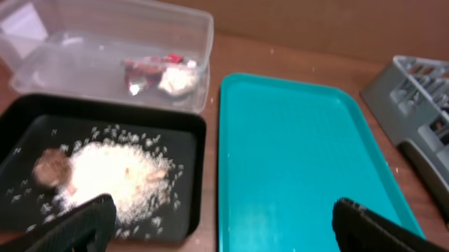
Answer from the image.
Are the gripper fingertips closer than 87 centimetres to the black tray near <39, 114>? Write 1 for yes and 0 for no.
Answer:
1
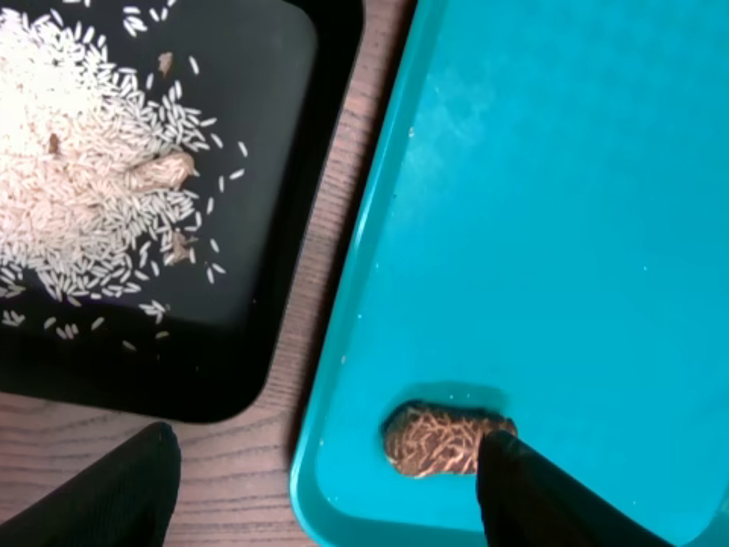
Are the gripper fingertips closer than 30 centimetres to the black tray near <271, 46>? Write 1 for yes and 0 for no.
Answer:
1
